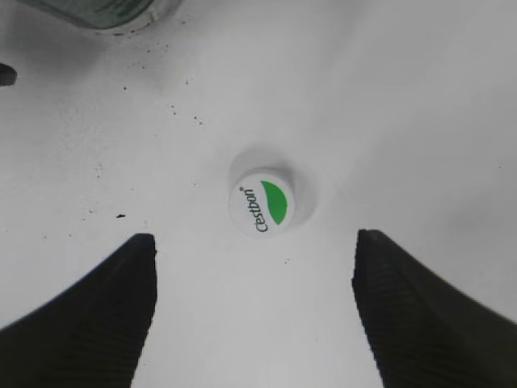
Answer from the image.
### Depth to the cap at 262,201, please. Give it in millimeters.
176

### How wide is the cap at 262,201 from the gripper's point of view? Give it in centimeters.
2.9

